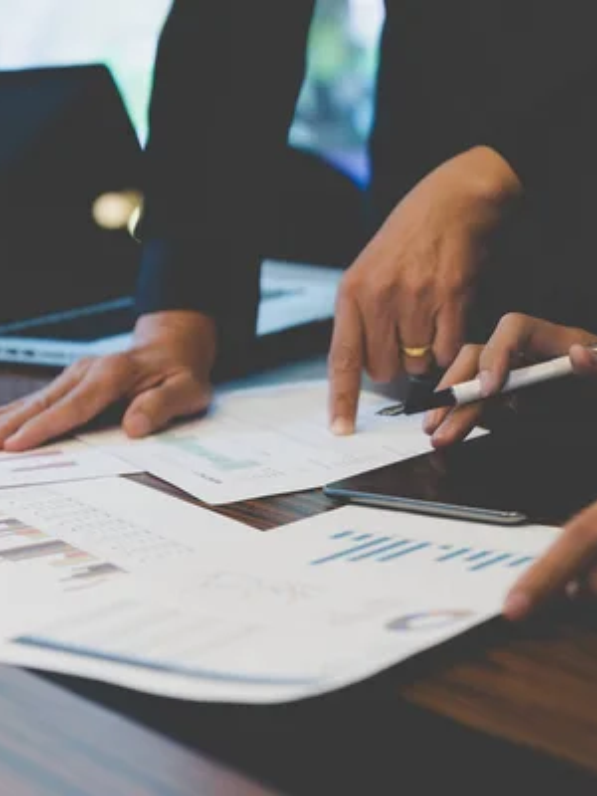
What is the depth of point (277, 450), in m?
0.946
